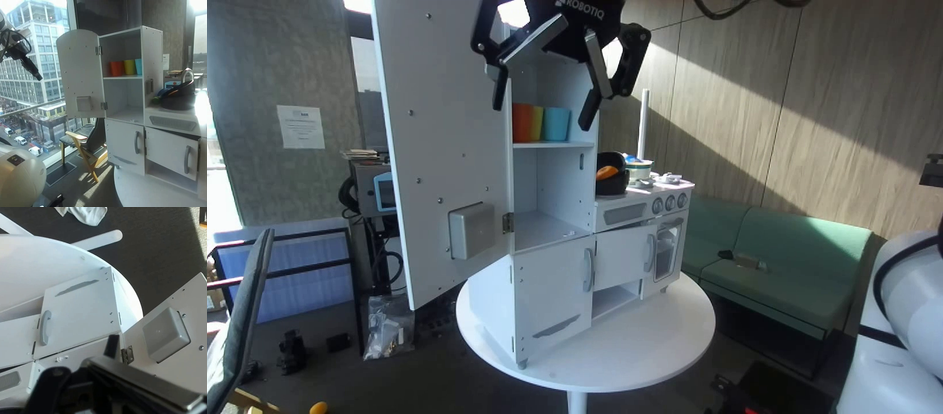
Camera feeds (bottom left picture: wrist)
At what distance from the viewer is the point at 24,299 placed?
936 millimetres

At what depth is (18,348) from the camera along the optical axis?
2.268ft

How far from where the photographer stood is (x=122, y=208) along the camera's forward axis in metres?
1.43

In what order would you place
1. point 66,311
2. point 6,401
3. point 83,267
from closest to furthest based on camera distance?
point 6,401 < point 66,311 < point 83,267

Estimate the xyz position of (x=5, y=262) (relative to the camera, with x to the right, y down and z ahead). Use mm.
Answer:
(-331, -165, 836)

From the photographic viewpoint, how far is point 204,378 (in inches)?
14.05

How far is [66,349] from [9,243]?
408 millimetres

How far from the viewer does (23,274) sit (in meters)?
0.88

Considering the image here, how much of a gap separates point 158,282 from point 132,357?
1.44 metres

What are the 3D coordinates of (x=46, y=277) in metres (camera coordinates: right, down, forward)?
(-0.209, -0.125, 0.887)

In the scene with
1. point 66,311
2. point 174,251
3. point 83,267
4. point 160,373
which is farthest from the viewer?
point 174,251

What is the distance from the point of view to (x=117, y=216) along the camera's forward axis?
146.3cm

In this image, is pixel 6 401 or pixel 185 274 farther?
pixel 185 274

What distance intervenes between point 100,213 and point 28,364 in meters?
1.11

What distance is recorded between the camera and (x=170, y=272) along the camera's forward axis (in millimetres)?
1788

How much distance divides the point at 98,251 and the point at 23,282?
83.9 cm

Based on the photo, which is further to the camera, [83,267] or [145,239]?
[145,239]

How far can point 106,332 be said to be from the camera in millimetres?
603

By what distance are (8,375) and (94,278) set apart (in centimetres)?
39.3

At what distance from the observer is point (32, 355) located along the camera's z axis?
659 millimetres

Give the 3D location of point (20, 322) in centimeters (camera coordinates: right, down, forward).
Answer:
(-26.2, 3.8, 77.5)

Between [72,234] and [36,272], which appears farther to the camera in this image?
[72,234]

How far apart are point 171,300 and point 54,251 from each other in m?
0.48
